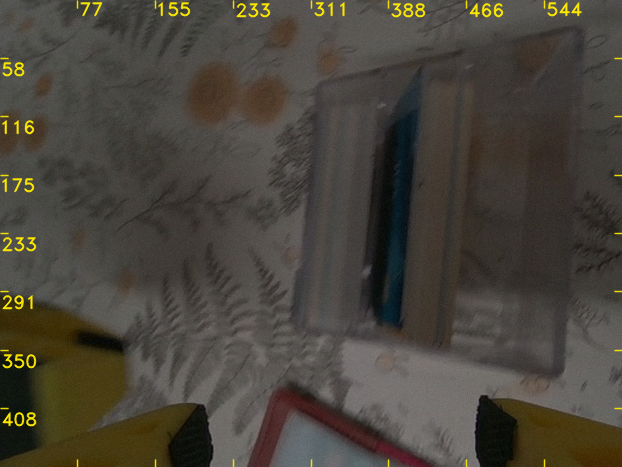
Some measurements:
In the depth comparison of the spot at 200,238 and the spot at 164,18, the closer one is the spot at 200,238.
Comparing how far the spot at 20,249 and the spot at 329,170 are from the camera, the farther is the spot at 20,249.
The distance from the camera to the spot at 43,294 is 34.2 centimetres.
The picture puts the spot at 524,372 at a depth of 18.1 centimetres.
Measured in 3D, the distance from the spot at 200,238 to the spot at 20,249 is 17.9 centimetres.
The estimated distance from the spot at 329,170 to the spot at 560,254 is 10.0 centimetres.
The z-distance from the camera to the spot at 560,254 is 18.1 centimetres.
